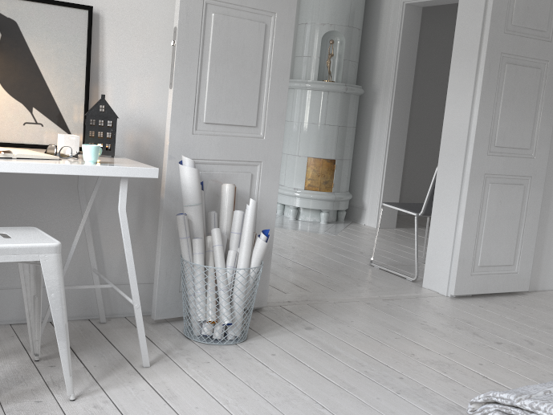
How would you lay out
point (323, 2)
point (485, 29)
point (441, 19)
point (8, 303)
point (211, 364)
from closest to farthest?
point (211, 364), point (8, 303), point (485, 29), point (323, 2), point (441, 19)

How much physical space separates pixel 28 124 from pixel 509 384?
226 cm

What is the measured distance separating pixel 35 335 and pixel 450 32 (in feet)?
21.6

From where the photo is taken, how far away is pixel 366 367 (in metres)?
3.00

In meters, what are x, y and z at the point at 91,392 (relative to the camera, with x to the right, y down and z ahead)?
(-0.64, 0.64, 2.46)

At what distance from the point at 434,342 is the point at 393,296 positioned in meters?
0.82

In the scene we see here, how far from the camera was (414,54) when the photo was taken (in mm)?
6809

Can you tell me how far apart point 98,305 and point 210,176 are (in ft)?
2.56

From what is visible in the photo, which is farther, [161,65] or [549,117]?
[549,117]

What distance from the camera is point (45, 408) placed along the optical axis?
229 centimetres

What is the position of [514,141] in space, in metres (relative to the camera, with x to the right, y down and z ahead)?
(1.46, -0.40, 4.40)

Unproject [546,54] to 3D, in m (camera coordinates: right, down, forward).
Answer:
(1.65, -0.94, 4.41)

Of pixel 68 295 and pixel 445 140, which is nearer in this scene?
pixel 68 295

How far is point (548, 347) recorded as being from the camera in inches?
140

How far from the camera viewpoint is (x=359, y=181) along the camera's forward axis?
7158 mm

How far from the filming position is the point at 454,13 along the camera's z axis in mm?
8044

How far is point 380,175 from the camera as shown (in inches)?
271

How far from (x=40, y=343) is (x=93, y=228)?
689mm

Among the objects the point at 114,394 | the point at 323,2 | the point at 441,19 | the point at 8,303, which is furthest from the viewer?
the point at 441,19

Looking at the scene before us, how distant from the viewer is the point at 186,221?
3.08m

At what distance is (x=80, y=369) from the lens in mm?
2648

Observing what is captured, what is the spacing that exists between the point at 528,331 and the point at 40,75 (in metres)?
2.76
